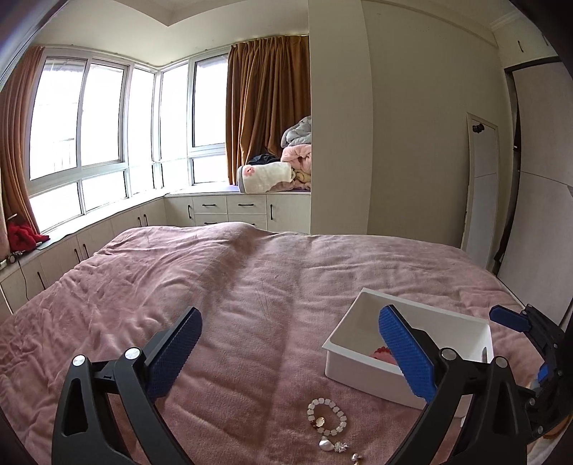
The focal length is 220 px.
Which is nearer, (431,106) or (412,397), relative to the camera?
(412,397)

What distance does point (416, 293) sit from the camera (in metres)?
0.525

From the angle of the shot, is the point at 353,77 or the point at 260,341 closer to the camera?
the point at 260,341

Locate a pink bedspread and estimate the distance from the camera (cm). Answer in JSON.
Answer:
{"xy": [251, 286], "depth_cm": 55.6}

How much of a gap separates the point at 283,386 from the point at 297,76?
2.371m

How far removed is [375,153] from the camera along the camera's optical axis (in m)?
1.244

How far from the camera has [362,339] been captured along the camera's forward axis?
411mm

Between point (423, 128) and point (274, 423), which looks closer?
point (274, 423)

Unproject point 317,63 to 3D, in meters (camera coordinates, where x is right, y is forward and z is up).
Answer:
(0.174, 1.007, 1.138)

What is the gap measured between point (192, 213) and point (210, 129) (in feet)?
3.479

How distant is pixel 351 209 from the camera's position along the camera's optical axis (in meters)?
1.350

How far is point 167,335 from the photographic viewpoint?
8.0 centimetres

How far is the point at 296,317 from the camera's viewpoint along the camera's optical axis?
0.472m

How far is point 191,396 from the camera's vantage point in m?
0.265

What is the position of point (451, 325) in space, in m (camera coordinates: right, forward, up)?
(0.311, 0.316, -0.151)

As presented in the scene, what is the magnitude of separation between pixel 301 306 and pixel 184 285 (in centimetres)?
29.5

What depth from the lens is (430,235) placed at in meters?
1.384

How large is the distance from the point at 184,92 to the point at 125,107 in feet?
2.493
